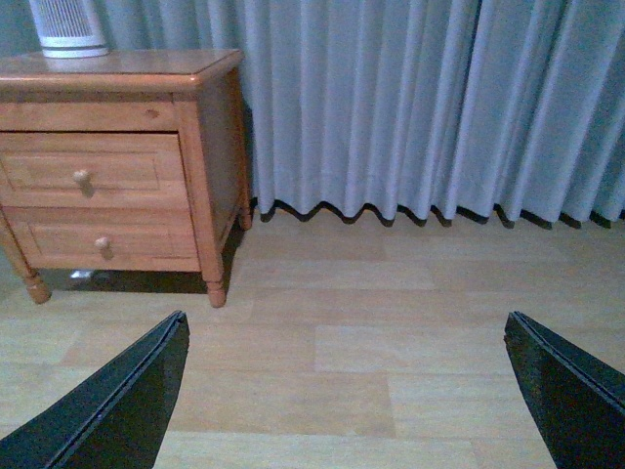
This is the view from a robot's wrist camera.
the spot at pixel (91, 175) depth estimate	0.71 m
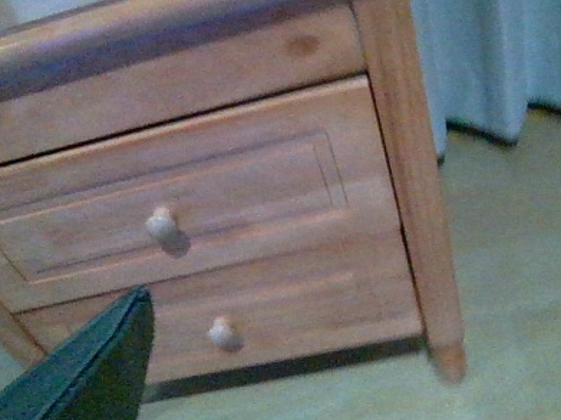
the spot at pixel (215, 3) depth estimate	0.36 m
